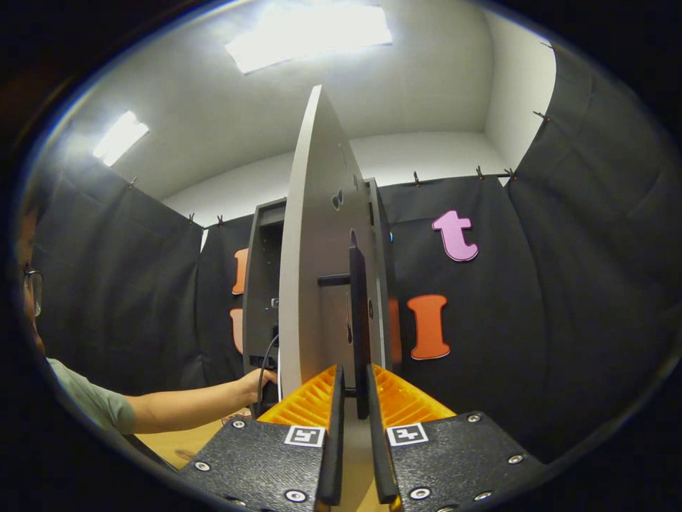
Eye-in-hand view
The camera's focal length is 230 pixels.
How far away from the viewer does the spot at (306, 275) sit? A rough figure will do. 15 cm
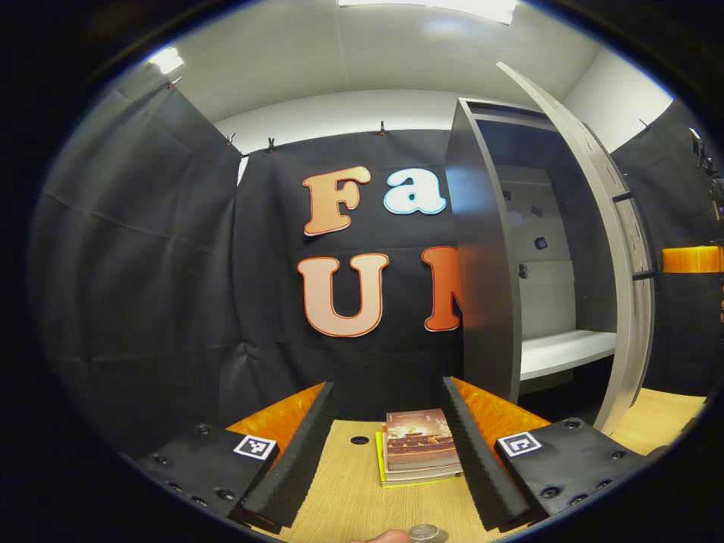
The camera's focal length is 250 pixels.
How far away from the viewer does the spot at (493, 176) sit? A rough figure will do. 34 cm
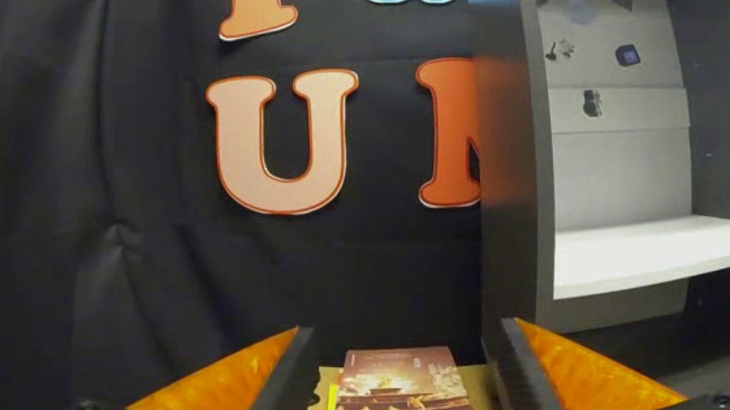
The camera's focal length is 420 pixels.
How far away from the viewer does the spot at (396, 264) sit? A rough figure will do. 80 cm
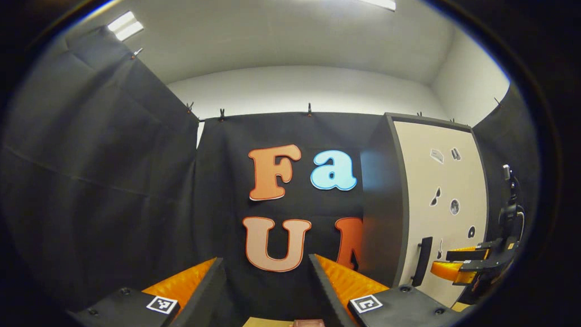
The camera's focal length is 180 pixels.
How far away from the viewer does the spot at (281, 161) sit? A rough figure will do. 92 cm
